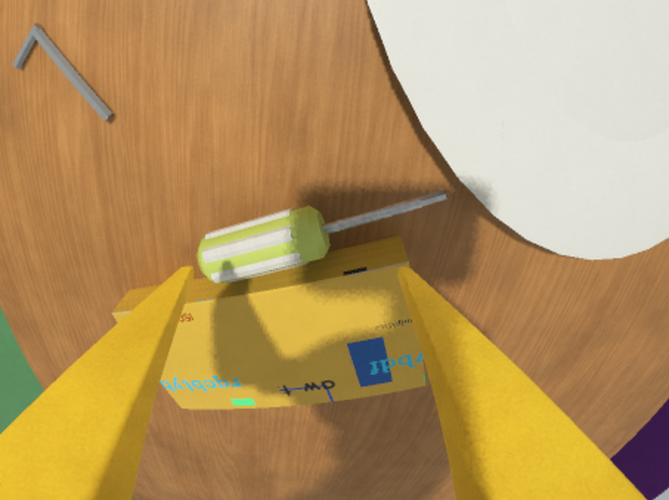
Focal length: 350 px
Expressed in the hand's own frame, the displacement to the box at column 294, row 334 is zero centimetres left, five centimetres down and two centimetres forward.
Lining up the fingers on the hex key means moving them ten centimetres left and six centimetres up.
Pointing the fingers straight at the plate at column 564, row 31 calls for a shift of eleven centimetres right and eight centimetres up.
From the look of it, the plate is ten centimetres from the camera.
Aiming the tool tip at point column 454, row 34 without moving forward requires five centimetres right and seven centimetres up.
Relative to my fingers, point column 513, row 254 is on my right.
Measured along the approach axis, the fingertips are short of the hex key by six centimetres.
